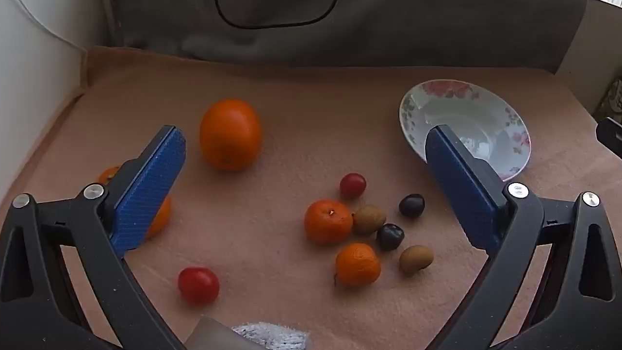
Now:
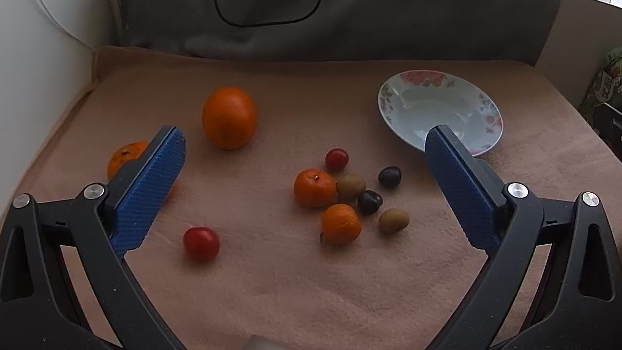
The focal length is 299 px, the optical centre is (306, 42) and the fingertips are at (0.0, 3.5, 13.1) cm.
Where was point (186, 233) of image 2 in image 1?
[181, 274]
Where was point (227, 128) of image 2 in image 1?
[228, 149]
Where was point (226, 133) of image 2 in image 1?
[227, 154]
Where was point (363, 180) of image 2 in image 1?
[383, 212]
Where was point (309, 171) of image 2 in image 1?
[323, 202]
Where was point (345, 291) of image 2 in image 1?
[360, 337]
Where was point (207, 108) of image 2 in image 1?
[205, 125]
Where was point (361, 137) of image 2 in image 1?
[380, 159]
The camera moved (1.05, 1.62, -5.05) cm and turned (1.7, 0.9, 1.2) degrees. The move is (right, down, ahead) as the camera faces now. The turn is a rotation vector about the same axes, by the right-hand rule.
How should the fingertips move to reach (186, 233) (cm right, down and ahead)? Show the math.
In image 1: (181, 274)
Lens distortion: too large to triangulate
Depth by eye ≈ 19.8 cm
Right of the camera ≈ -10.1 cm
Down from the camera ≈ 16.0 cm
From the fingertips = (right, down, depth) - fingertips = (-10.1, 16.0, 19.8) - (0.0, 3.5, 13.1) = (-10.1, 12.5, 6.7) cm
Between the fingers? no
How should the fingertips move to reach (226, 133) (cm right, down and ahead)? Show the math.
In image 1: (227, 154)
Lens distortion: too large to triangulate
Depth by eye ≈ 30.0 cm
Right of the camera ≈ -8.5 cm
Down from the camera ≈ 9.7 cm
From the fingertips = (right, down, depth) - fingertips = (-8.5, 9.7, 30.0) - (0.0, 3.5, 13.1) = (-8.5, 6.2, 16.9) cm
Between the fingers? no
